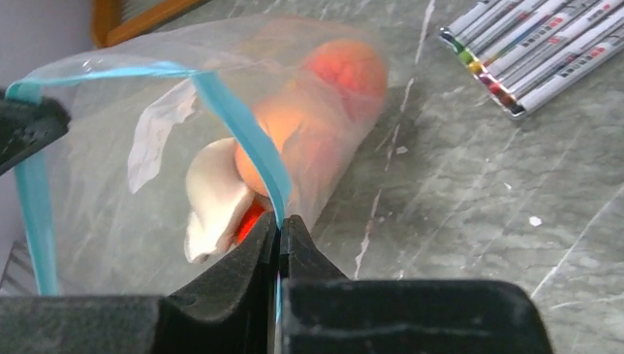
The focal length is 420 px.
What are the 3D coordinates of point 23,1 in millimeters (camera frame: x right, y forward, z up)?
(-388, 543, 236)

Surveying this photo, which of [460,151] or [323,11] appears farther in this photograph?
[323,11]

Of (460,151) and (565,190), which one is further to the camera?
(460,151)

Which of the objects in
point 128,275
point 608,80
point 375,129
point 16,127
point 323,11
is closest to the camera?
point 16,127

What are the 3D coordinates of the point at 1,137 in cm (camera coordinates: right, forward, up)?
(-12.9, 16.9, 1.6)

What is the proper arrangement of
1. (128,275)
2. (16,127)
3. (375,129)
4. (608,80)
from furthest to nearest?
1. (128,275)
2. (375,129)
3. (608,80)
4. (16,127)

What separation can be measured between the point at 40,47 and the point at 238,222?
1.597 feet

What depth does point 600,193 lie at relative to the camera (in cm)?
28.2

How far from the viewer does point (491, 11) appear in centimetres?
32.7

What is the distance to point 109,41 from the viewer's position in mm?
556

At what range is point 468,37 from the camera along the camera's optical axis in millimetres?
333

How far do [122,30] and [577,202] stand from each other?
21.64 inches

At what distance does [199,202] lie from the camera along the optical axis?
0.296 meters

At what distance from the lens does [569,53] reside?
0.970ft

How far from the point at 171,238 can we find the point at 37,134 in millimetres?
304

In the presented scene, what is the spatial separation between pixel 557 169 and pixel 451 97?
0.095m

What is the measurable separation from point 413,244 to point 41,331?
0.322m

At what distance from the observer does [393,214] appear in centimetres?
34.7

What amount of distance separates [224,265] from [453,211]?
0.263m

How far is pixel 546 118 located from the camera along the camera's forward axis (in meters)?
0.306

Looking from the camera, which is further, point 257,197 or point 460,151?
point 460,151

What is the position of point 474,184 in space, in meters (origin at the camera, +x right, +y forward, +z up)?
(0.122, 0.321, -0.006)

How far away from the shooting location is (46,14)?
1.872 feet
